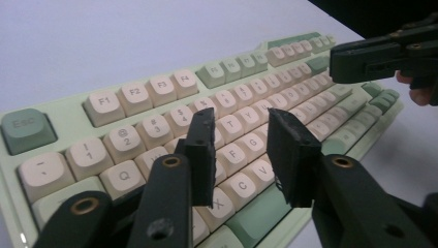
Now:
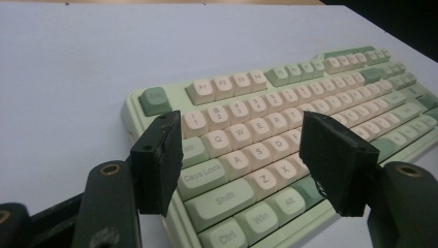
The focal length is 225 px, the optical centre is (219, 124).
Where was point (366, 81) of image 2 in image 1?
[312, 72]
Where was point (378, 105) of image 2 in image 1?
[326, 100]
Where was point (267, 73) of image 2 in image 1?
[198, 72]
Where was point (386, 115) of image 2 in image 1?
[334, 110]
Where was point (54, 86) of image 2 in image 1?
out of view
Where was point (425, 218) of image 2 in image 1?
on the gripper
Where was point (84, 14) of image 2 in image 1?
out of view
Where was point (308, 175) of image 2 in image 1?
[249, 202]
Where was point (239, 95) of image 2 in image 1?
[161, 105]
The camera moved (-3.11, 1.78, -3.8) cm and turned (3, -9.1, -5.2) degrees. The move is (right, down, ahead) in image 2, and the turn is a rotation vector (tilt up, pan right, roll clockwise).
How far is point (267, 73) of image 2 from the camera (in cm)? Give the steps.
Match in image 1: (198, 72)
Lens distortion: small
With the camera's turn undone = (198, 72) rotated by (-3, 9.1, 5.2) degrees = (238, 84)
Parallax in x = 238 - 267 = -29 px
Pixels from centre = 238 - 219 = 19 px
Depth = (focal length * move right - pixels from centre * move ahead) / parallax = (225 * (-3.11) - 19 * (-3.8)) / (-29) = (-699.75 - (-72.2)) / (-29) = -627.55 / (-29) = 21.6 cm
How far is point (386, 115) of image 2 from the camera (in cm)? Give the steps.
Match in image 1: (334, 110)
Lens distortion: small
With the camera's turn undone = (334, 110) rotated by (-3, 9.1, 5.2) degrees = (384, 134)
Parallax in y = 134 - 115 = 19 px
Pixels from centre = 134 - 124 = 10 px
Depth = (focal length * move down - pixels from centre * move ahead) / parallax = (225 * 1.78 - 10 * (-3.8)) / 19 = (400.5 - (-38)) / 19 = 438.5 / 19 = 23.1 cm
